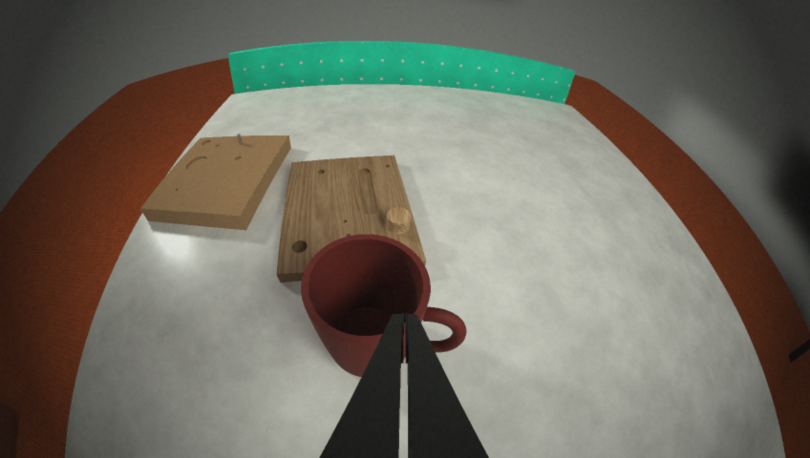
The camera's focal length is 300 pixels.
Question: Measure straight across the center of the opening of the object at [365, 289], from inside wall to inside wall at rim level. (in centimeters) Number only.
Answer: 7.2

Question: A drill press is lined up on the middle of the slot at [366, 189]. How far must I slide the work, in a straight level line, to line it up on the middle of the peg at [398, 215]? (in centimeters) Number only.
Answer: 7.2

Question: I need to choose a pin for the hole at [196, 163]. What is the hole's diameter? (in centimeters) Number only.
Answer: 3.8

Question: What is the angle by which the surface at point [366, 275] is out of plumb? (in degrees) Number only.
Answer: 3

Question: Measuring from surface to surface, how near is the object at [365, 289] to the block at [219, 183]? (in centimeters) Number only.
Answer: 16.1

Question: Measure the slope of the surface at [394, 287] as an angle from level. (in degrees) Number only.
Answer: 87

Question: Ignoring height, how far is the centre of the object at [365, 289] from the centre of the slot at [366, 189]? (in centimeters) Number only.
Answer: 18.8

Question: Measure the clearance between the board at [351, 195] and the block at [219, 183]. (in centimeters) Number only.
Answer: 2.4

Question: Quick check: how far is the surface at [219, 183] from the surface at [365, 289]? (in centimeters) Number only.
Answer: 25.9

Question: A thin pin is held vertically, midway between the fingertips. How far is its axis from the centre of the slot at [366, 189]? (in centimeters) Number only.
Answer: 23.1

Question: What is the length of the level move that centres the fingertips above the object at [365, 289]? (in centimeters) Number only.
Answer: 4.6

